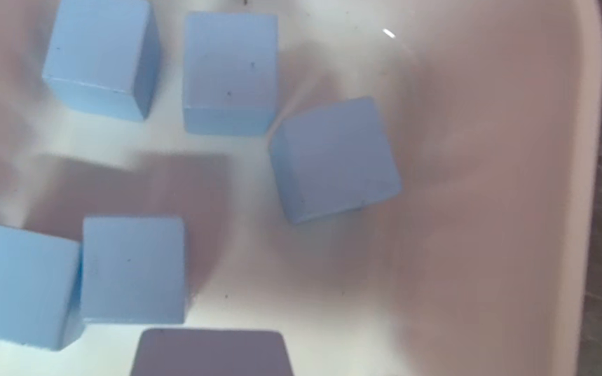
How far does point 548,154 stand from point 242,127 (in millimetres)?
85

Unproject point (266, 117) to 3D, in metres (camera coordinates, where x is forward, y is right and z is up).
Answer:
(0.152, -0.012, 0.021)

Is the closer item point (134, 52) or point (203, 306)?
point (134, 52)

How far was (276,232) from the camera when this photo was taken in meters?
0.171

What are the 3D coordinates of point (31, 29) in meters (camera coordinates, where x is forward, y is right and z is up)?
(0.135, -0.085, 0.047)

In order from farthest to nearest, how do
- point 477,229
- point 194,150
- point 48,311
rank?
point 194,150 → point 477,229 → point 48,311

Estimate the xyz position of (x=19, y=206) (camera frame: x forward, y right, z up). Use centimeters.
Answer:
(14.8, -9.8, -0.6)

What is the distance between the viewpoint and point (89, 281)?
126 millimetres

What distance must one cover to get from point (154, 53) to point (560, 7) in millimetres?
115

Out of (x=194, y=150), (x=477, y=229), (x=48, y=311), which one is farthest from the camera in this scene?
(x=194, y=150)

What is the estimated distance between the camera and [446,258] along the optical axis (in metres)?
0.156

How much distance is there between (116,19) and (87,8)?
1.0 cm

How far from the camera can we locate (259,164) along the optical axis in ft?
0.565

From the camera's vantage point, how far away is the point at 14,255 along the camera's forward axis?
123 mm

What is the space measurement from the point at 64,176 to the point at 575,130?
5.94 inches

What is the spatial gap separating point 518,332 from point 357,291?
58 mm

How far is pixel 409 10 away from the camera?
170mm

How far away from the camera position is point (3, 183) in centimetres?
13.7

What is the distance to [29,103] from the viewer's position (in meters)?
0.142

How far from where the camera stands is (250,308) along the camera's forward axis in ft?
0.540

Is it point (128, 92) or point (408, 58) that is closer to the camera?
point (128, 92)

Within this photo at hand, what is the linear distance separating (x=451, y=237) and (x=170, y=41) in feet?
0.375
